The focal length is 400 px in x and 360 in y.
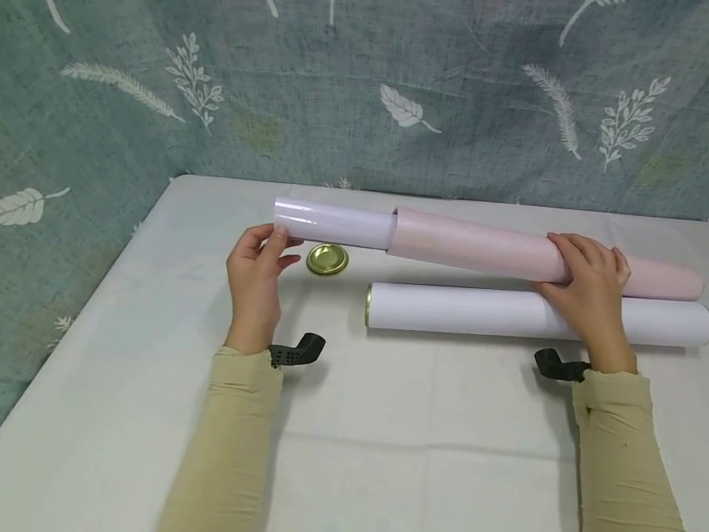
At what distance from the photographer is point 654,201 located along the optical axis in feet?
1.947

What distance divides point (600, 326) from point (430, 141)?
1.224 feet

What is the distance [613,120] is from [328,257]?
18.52 inches

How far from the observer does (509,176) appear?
0.621 meters

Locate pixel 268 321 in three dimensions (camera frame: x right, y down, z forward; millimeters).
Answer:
(-90, 66, 445)

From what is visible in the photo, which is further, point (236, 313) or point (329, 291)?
point (329, 291)

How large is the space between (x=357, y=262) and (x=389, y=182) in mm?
170

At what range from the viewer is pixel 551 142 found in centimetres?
57.0

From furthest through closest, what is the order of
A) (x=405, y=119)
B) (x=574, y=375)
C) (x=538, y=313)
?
(x=405, y=119) → (x=538, y=313) → (x=574, y=375)

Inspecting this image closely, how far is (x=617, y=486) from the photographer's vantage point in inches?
13.61

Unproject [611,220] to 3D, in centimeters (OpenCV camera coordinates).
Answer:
(43.9, -8.6, 62.7)

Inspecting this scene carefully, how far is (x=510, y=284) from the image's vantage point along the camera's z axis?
490 mm

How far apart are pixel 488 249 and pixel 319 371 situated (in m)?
0.266

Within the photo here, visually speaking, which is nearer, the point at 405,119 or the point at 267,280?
the point at 267,280

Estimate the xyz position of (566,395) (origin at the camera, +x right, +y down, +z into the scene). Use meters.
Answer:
(0.259, 0.176, 0.461)

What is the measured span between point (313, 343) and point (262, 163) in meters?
0.388

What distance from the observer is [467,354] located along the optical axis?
504 mm

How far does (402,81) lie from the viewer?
1.750 feet

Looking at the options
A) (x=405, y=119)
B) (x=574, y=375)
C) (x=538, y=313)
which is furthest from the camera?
(x=405, y=119)

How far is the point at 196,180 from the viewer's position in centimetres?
73.5

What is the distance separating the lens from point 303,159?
0.673 m

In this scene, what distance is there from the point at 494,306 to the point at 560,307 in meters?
0.077
